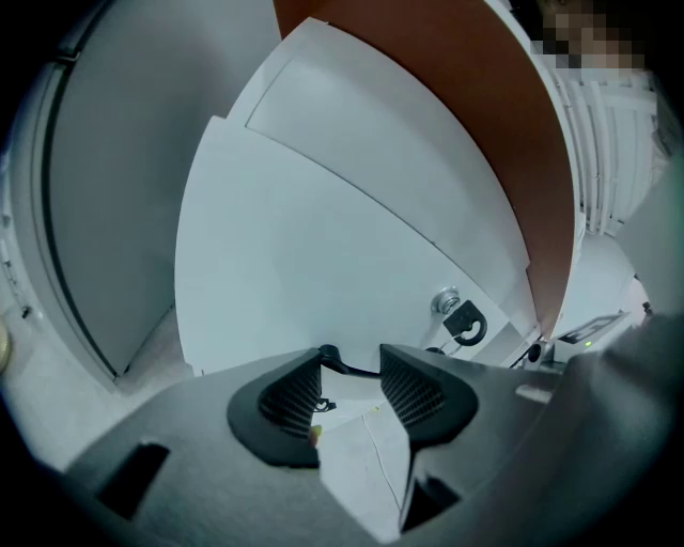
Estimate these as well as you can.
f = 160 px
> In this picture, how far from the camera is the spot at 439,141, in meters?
Depth: 0.073 m.
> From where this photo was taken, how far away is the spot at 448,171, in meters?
0.083 m, roughly.
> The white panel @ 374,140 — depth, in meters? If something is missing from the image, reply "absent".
Maybe 0.070 m.
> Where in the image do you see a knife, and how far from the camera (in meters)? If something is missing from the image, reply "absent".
absent
